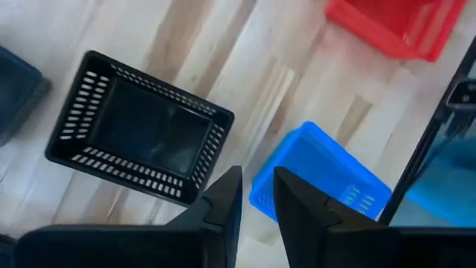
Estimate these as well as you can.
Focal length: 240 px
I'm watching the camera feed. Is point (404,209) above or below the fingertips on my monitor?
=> In the picture, point (404,209) is below the fingertips.
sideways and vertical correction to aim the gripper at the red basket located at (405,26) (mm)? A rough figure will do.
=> Move the gripper 228 millimeters right and 87 millimeters up.
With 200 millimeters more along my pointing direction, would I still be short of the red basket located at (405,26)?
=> Yes
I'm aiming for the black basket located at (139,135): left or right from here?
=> Left, judging by the image.
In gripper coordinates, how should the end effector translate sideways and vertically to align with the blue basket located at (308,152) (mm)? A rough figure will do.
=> The alignment correction needed for the blue basket located at (308,152) in the gripper's own frame is 84 millimeters right and 80 millimeters down.
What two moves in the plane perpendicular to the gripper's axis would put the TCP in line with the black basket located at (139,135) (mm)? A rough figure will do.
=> To center the black basket located at (139,135) on the tool axis, the gripper moves 133 millimeters left and 44 millimeters down.
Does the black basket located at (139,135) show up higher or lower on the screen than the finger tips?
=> The black basket located at (139,135) is higher in the photo.
